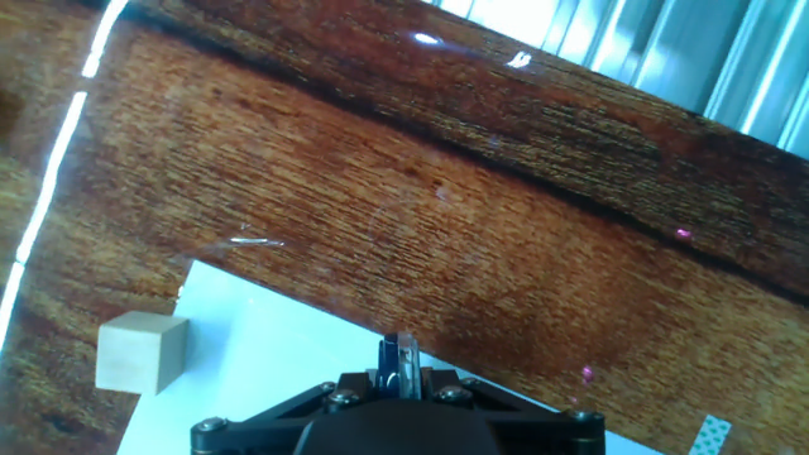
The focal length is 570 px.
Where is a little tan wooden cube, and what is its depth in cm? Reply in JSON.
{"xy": [142, 339], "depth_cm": 26.4}
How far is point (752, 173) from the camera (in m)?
0.278
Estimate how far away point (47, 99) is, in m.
0.288
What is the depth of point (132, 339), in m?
0.264
